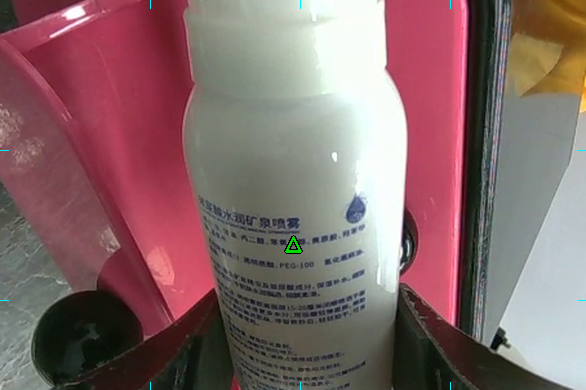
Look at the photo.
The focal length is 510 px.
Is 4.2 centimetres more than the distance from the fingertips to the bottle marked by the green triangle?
No.
